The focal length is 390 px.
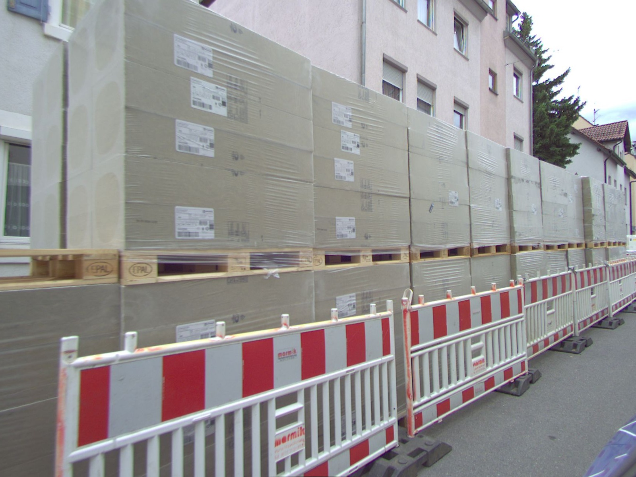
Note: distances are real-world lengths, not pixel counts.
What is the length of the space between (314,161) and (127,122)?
1218 mm

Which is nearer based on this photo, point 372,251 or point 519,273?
point 372,251

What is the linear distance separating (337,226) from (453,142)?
199 cm

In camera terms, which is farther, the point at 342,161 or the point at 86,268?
the point at 342,161

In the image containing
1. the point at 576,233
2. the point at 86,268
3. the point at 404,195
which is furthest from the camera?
the point at 576,233

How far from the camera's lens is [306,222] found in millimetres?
2509

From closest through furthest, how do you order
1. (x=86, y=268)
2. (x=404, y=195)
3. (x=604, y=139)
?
1. (x=86, y=268)
2. (x=404, y=195)
3. (x=604, y=139)

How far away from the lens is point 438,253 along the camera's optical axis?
3894 millimetres

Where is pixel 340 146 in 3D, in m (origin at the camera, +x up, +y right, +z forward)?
(0.64, 0.16, 2.84)

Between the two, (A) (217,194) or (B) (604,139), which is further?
(B) (604,139)

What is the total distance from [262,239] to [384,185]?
4.40 feet

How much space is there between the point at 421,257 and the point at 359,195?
4.87 feet

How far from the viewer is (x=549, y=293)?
518 centimetres

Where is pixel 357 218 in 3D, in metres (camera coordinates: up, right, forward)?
(0.14, 0.29, 2.95)

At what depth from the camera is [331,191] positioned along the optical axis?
2.76 m

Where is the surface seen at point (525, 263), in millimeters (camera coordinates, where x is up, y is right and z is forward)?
(-314, 2740, 5239)

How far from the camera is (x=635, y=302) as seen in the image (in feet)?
28.2

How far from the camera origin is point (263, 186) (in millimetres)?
2278

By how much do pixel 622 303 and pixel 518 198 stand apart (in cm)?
445

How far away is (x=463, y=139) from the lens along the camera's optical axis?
4.20 m

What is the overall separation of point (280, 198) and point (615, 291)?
781 cm

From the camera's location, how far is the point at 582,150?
22867mm

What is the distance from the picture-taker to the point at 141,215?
1.76 meters
